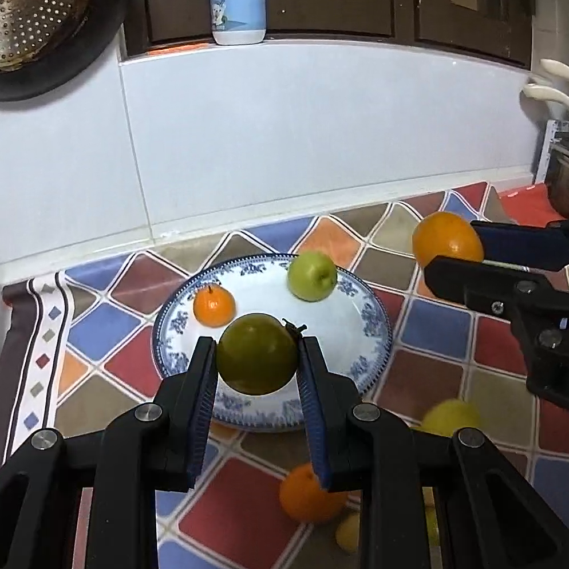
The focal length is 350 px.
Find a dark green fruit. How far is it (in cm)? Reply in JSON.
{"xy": [258, 354], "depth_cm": 10.4}
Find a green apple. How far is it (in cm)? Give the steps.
Position in the image: (312, 275)
Opposite edges: (312, 250), (312, 302)
Size in the image = 302 − 250 = 52 px
True size ≈ 5.1 cm
Distance = focal length × true size / size in the image = 350 × 5.1 / 52 = 34.3 cm
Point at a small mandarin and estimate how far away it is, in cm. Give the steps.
Position in the image: (213, 307)
Opposite edges: (214, 283), (214, 327)
Size in the image = 327 − 283 = 44 px
True size ≈ 4.1 cm
Distance = focal length × true size / size in the image = 350 × 4.1 / 44 = 32.6 cm
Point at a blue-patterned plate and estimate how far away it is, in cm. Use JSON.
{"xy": [367, 327], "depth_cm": 30.9}
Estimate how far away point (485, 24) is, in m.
0.42
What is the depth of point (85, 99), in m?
0.29
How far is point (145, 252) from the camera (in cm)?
37.6
